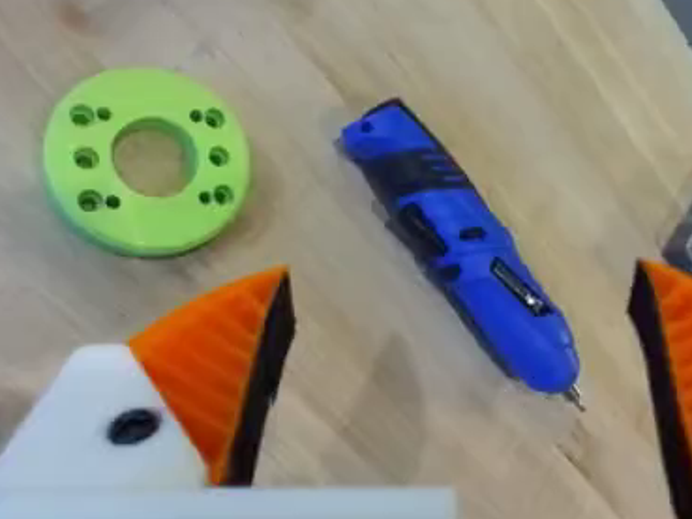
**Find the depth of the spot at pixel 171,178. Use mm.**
It's roughly 348 millimeters from the lens.

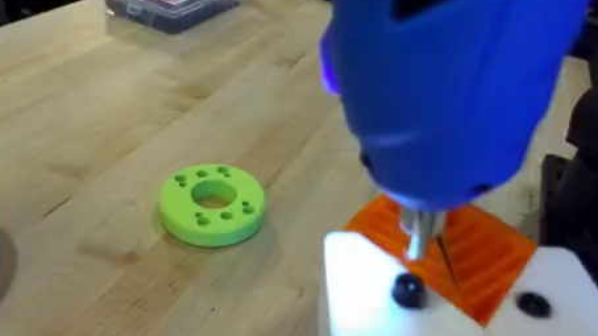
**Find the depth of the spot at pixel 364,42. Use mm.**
It's roughly 85 millimeters from the lens.

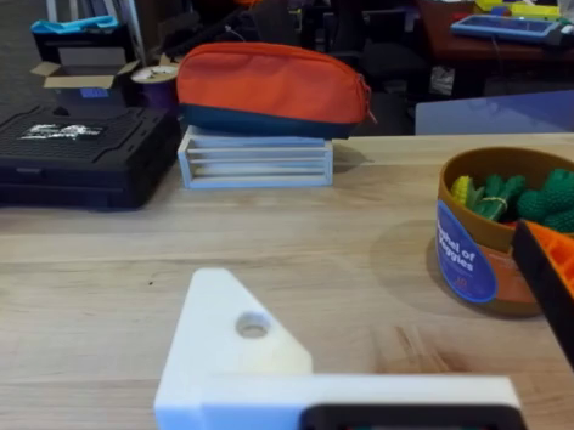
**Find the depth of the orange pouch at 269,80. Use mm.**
It's roughly 530 millimeters from the lens.

